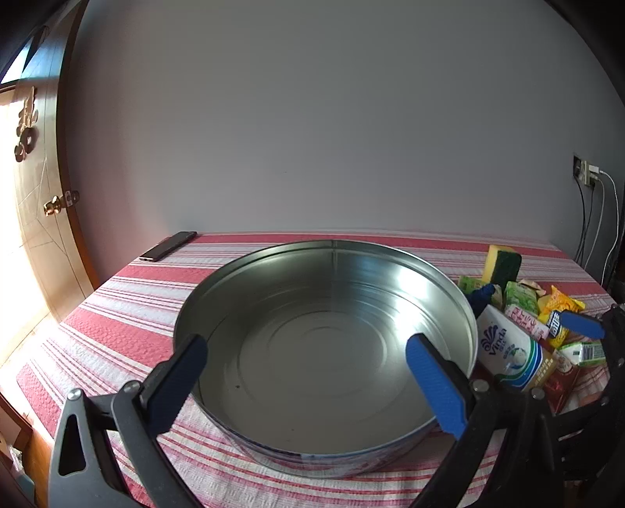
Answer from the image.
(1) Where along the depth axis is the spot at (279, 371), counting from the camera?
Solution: 19.9 cm
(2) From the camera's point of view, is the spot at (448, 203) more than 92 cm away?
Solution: nope
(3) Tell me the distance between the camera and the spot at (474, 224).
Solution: 46.8 cm
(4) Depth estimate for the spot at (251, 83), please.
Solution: 39.2 cm
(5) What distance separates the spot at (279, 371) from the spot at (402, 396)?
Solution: 11.0 cm
